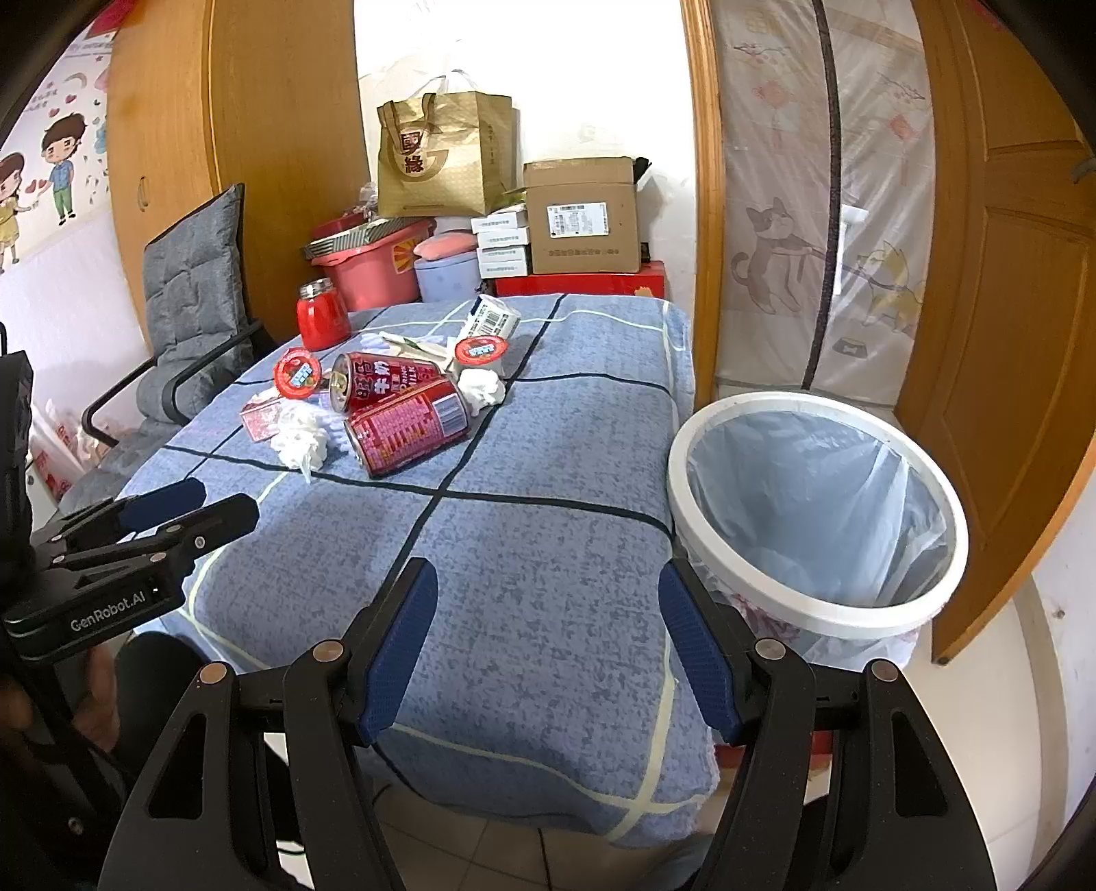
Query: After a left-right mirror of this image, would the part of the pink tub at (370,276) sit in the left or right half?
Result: Right.
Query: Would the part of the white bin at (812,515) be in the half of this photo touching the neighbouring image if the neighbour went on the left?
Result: No.
